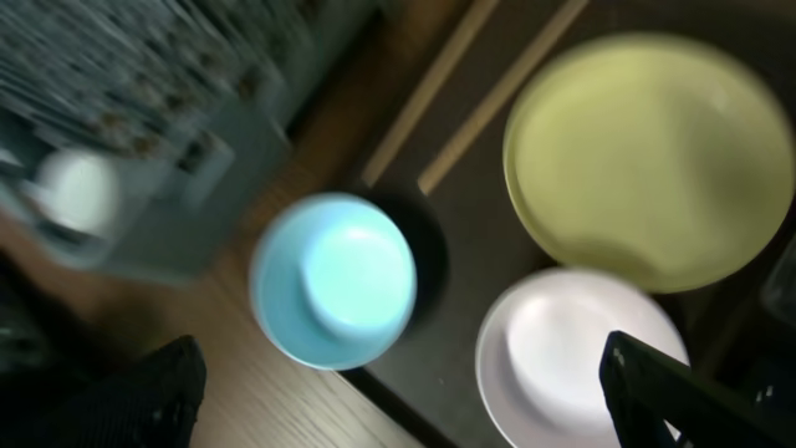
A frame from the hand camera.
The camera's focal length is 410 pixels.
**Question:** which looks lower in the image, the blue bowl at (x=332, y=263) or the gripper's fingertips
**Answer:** The gripper's fingertips.

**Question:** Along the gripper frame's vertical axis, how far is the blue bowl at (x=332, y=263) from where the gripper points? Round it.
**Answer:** Down 0.10 metres.

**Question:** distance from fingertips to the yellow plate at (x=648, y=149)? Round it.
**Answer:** 0.30 metres.

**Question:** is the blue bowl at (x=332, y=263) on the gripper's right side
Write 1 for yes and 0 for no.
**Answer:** 0

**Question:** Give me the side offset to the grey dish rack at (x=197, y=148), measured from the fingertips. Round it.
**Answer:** Left 0.15 metres.

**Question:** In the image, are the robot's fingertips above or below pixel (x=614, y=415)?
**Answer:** Above.

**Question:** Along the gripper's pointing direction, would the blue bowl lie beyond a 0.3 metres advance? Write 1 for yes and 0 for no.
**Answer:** 0

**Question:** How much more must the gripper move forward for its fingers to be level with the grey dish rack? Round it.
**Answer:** 0.22 metres.

